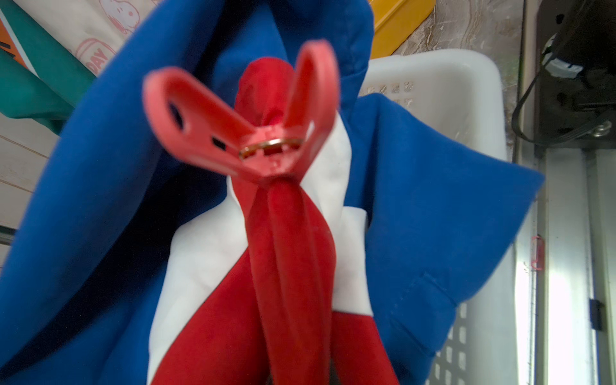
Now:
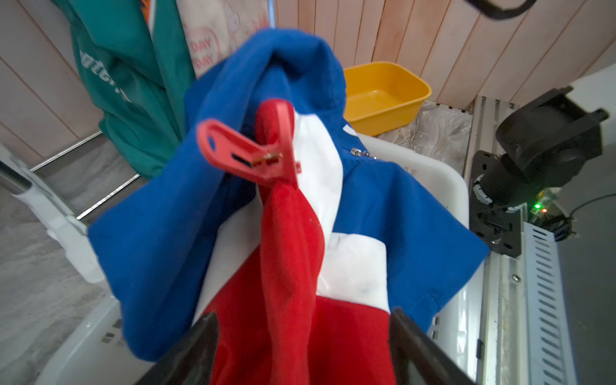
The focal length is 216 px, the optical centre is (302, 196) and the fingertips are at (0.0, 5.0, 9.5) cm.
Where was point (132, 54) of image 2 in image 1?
[46, 109]
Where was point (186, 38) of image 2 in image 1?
[82, 63]
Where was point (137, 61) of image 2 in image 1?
[59, 113]
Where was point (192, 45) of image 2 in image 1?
[89, 66]
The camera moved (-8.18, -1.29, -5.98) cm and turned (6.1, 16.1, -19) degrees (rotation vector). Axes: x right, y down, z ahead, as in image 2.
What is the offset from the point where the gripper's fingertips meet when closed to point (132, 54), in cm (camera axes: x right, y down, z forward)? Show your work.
Same point in image 1: (46, 109)
Lens distortion: small
Corrected for the turn = (46, 109) rotated by (-6.1, -16.1, 19) degrees = (-73, -22)
Disparity in x = -73 - 132 = -205 px
Pixels from centre = -73 - 302 = -375 px
Depth = (focal length * move right - pixels from centre * move ahead) / disparity = (216 * (-8.18) - (-375) * (-5.98)) / (-205) = (-1766.88 - 2242.5) / (-205) = -4009.38 / (-205) = 19.6 cm
Right of the camera: about -15.5 cm
Down from the camera: about -12.1 cm
From the fingertips = (right, down, depth) - fingertips = (-15.5, -12.1, 19.6) - (0.0, 5.0, 9.5) = (-15.5, -17.1, 10.1) cm
Between the fingers? no
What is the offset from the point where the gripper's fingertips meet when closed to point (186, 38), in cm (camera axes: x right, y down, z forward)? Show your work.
Same point in image 1: (82, 63)
Lens distortion: small
Corrected for the turn = (82, 63) rotated by (-6.1, -16.1, 19) degrees = (21, -41)
Disparity in x = 21 - 186 = -165 px
Pixels from centre = 21 - 302 = -281 px
Depth = (focal length * move right - pixels from centre * move ahead) / disparity = (216 * (-8.18) - (-281) * (-5.98)) / (-165) = (-1766.88 - 1680.38) / (-165) = -3447.26 / (-165) = 20.9 cm
Right of the camera: about -11.2 cm
Down from the camera: about -14.4 cm
From the fingertips = (right, down, depth) - fingertips = (-11.2, -14.4, 20.9) - (0.0, 5.0, 9.5) = (-11.2, -19.4, 11.4) cm
Between the fingers? no
